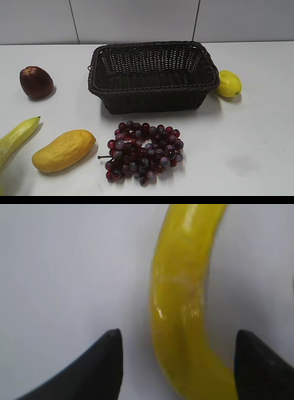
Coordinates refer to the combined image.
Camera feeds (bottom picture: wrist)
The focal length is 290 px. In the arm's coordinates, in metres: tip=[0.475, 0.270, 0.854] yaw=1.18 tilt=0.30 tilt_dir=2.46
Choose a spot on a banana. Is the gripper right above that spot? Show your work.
Banana: pixel (187, 289)
Going straight down, the gripper lands at: (170, 324)
Error right in the image ≈ 0.009 m
Error up in the image ≈ 0.019 m
Image right, in the arm's axes = (cos(yaw), sin(yaw)) = (cos(1.18), sin(1.18)) = (0.381, 0.925)
Image up, in the arm's axes = (-sin(yaw), cos(yaw)) = (-0.925, 0.381)
Move = error right × image right + error up × image up = 0.009 × (0.381, 0.925) + 0.019 × (-0.925, 0.381) = (-0.014, 0.016) m
Target = tip + move = (0.475, 0.270) + (-0.014, 0.016) = (0.461, 0.286) m
Length of the move = √((-0.014)² + 0.016²) = 0.021 m
Lined up (within 0.02 m)? 0.021 ≥ 0.02, so no
